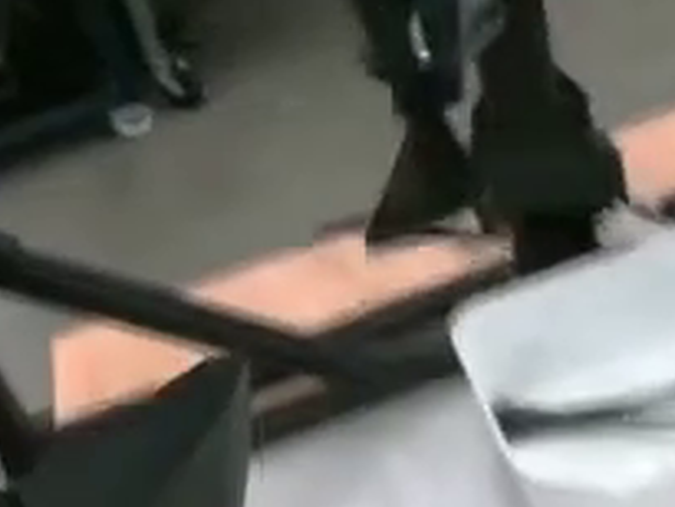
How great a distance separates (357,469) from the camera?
2.108ft

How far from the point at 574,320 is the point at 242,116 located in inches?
83.51

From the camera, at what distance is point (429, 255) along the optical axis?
0.770 m

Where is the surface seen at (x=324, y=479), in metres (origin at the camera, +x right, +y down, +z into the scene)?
(-0.007, 0.134, 0.642)

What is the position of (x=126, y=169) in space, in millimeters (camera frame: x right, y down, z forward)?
(-516, -208, 2630)

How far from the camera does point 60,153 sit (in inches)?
109.45

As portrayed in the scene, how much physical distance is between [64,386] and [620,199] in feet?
1.330

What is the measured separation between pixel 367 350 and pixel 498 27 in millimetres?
224

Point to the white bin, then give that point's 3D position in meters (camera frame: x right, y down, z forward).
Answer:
[663,390], at (0.189, 0.079, 0.615)

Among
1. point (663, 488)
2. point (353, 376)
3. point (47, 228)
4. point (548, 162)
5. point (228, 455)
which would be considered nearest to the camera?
point (228, 455)

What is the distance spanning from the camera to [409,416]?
661 millimetres

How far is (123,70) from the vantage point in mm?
2772

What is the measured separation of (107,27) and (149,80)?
18.2 cm

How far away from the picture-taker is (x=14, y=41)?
2706 millimetres

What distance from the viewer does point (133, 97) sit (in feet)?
9.176

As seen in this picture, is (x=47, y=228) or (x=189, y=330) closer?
(x=189, y=330)

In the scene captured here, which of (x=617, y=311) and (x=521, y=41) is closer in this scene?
(x=521, y=41)

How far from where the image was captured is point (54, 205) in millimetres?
2583
